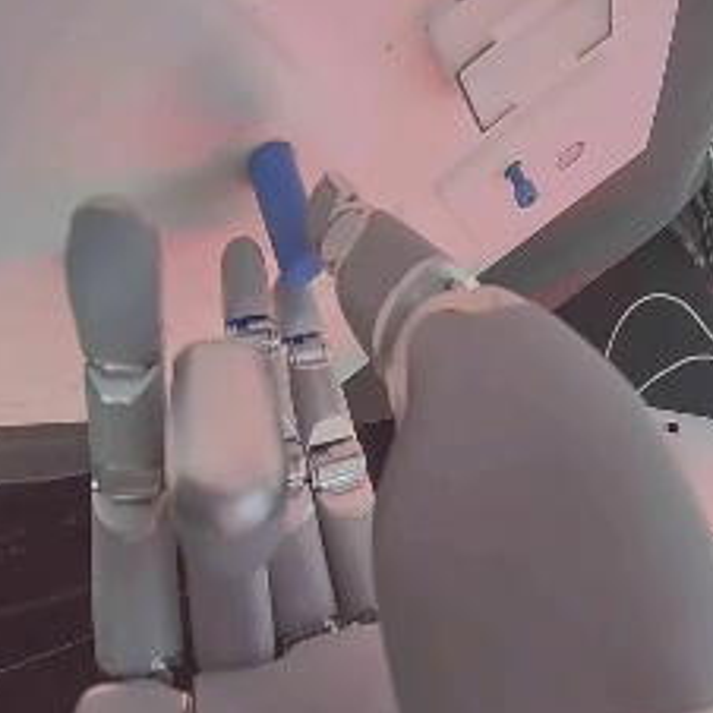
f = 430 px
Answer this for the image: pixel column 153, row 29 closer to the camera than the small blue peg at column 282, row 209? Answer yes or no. Yes.
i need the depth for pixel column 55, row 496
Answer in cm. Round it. Estimated at 63 centimetres.
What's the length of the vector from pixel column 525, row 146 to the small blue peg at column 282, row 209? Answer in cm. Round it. 15 centimetres
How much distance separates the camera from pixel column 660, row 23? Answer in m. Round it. That's 0.17 metres.
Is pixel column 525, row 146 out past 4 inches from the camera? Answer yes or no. Yes.
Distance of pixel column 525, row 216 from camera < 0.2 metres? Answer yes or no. No.
